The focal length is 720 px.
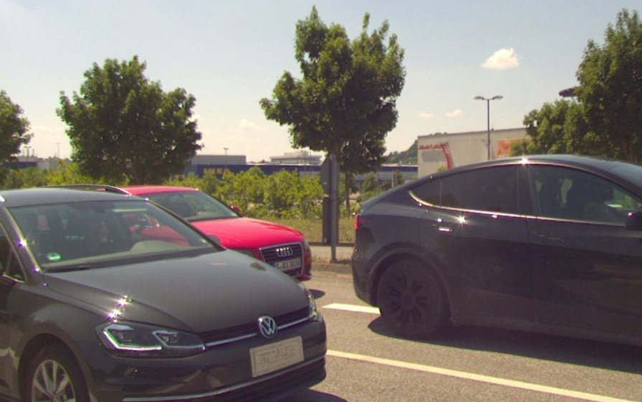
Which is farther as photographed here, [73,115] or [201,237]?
[73,115]

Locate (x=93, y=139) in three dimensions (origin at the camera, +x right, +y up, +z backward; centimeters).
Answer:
(-1126, 299, -3629)

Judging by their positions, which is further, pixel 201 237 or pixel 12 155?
pixel 12 155

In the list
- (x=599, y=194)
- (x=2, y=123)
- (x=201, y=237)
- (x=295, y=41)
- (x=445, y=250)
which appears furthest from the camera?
(x=2, y=123)

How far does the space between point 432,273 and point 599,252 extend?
146 centimetres

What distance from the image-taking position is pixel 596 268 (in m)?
5.34

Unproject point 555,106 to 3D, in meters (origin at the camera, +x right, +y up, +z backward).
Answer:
(12.55, 4.89, -37.62)

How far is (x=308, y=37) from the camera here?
93.2 ft

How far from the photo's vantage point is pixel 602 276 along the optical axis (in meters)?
5.42

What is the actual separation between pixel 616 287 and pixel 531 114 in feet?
112

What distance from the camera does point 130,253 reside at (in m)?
5.56

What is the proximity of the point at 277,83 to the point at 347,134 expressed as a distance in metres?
3.48

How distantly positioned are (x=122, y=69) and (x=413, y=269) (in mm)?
33554

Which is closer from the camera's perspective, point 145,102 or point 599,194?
point 599,194

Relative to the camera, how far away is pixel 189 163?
3964 cm

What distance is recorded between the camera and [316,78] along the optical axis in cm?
2743

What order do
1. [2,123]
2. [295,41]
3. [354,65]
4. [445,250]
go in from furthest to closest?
[2,123], [295,41], [354,65], [445,250]

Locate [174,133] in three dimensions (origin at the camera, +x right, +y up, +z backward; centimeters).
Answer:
(-756, 342, -3779)

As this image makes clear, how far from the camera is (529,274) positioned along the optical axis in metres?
5.69

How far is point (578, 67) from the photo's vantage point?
2867 centimetres

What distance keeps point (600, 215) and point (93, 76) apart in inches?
1362

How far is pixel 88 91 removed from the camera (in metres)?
37.1

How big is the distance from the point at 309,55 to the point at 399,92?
3.98 m
